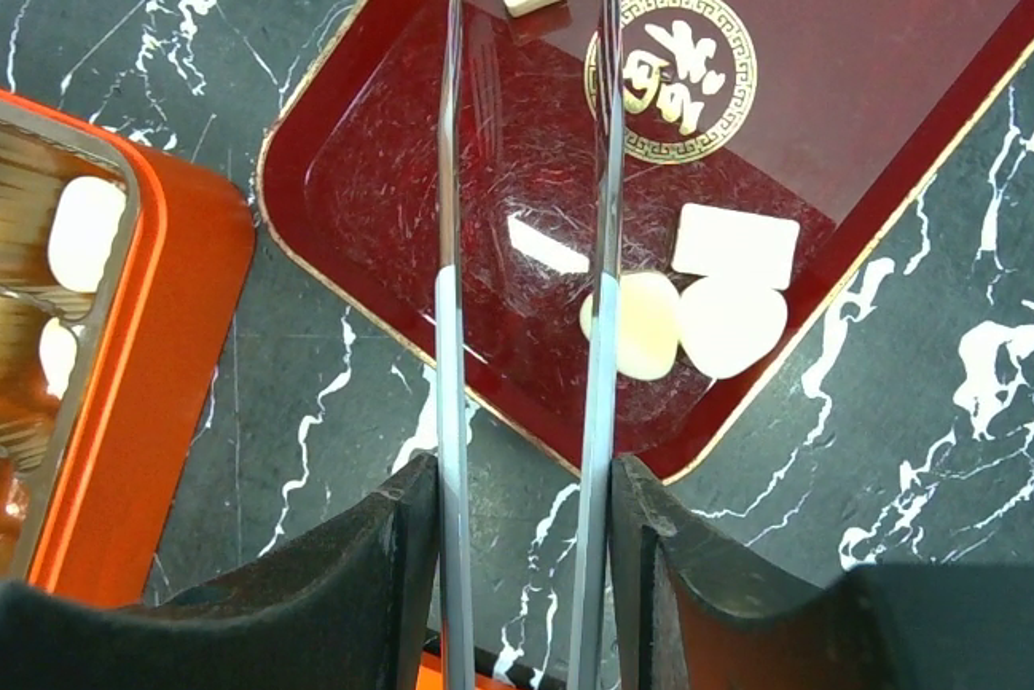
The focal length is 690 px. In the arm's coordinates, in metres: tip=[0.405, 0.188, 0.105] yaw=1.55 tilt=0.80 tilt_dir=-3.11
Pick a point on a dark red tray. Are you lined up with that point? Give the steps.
Dark red tray: at (837, 115)
Going straight down, the gripper lands at: (542, 427)
Offset right in the picture ≈ 0.095 m
Offset up in the picture ≈ 0.101 m
Picture right, in the arm's axes = (cos(yaw), sin(yaw)) = (cos(1.55), sin(1.55)) = (0.021, 1.000)
Picture up, in the arm's axes = (-sin(yaw), cos(yaw)) = (-1.000, 0.021)
Move = offset right × picture right + offset up × picture up = 0.095 × (0.021, 1.000) + 0.101 × (-1.000, 0.021) = (-0.099, 0.097) m
New position = tip + move = (0.405, 0.188) + (-0.099, 0.097) = (0.306, 0.285) m
Length of the move = √((-0.099)² + 0.097²) = 0.139 m
Lined up (within 0.02 m)? 0.139 ≥ 0.02, so no
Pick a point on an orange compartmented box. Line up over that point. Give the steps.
Orange compartmented box: at (58, 306)
Going straight down, the gripper lands at: (542, 427)
Offset right in the picture ≈ -0.129 m
Offset up in the picture ≈ 0.037 m
Picture right, in the arm's axes = (cos(yaw), sin(yaw)) = (cos(1.55), sin(1.55)) = (0.021, 1.000)
Picture up, in the arm's axes = (-sin(yaw), cos(yaw)) = (-1.000, 0.021)
Move = offset right × picture right + offset up × picture up = -0.129 × (0.021, 1.000) + 0.037 × (-1.000, 0.021) = (-0.040, -0.128) m
New position = tip + move = (0.405, 0.188) + (-0.040, -0.128) = (0.365, 0.060) m
Length of the move = √((-0.040)² + (-0.128)²) = 0.134 m
Lined up already (within 0.02 m)? 0.134 ≥ 0.02, so no
